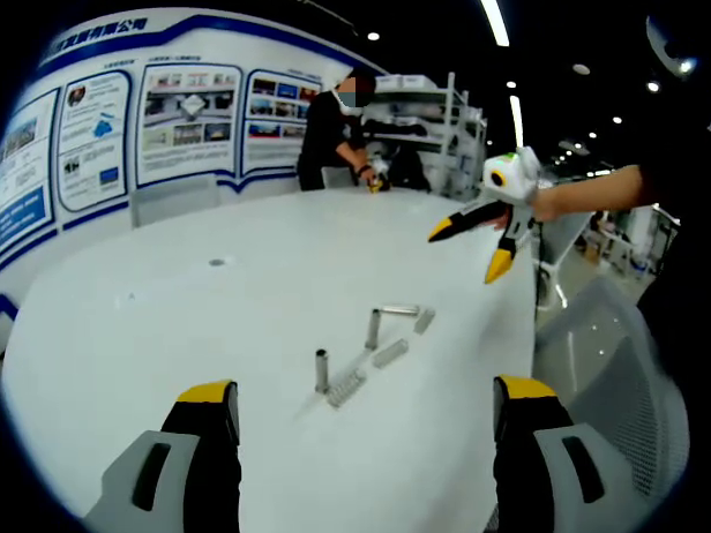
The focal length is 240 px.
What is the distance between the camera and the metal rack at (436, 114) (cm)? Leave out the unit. 299.7
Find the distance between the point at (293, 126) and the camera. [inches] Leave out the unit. 90.4
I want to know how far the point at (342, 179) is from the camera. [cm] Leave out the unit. 162.5
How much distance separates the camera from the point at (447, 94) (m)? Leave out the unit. 1.775
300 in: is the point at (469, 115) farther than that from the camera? no
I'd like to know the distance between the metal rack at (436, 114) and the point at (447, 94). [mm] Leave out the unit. 1416
